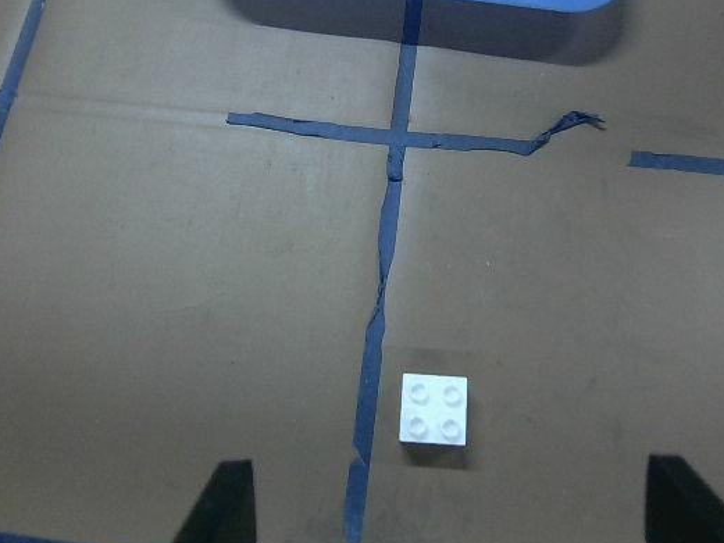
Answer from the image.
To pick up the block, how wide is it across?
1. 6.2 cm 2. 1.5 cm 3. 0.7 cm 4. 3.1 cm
4
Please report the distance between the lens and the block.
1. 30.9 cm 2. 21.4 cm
1
